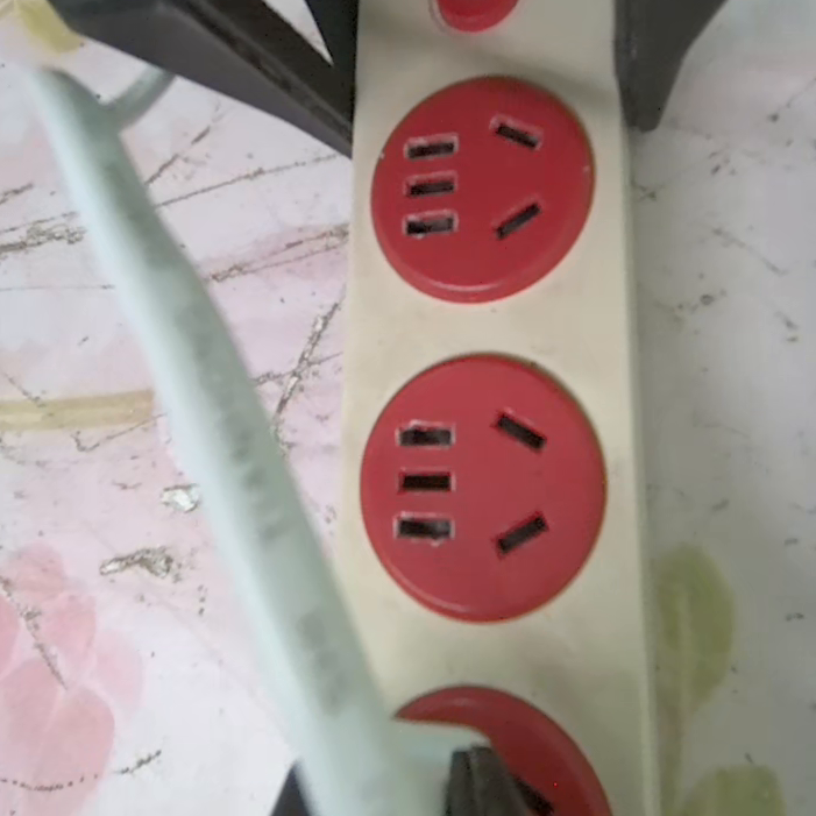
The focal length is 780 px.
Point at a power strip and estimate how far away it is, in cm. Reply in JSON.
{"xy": [492, 461], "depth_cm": 11.2}
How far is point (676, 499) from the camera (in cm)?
14.0
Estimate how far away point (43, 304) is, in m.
0.200
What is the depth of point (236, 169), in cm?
18.8
